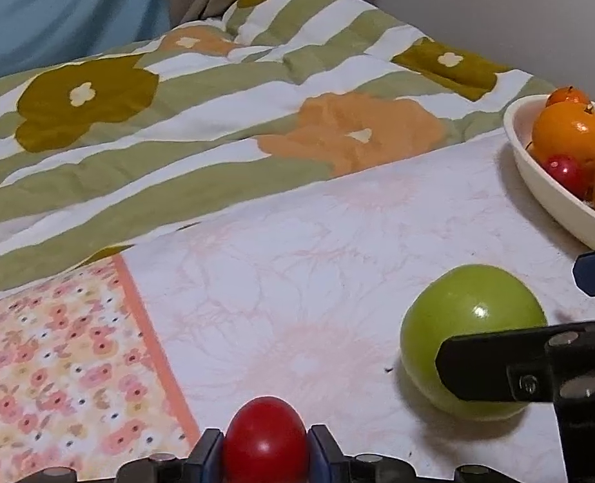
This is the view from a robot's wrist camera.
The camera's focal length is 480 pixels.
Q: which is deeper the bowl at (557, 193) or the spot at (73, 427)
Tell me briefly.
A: The bowl at (557, 193) is further away.
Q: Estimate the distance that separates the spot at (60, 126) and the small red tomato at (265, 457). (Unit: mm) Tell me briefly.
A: Straight line: 748 mm.
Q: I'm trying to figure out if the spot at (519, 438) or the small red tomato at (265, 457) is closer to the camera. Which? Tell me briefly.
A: The small red tomato at (265, 457) is closest.
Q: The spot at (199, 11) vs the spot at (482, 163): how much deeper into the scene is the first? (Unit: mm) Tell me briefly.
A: It's 856 mm deeper.
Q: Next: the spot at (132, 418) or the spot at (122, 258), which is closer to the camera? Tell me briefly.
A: The spot at (132, 418), it seems.
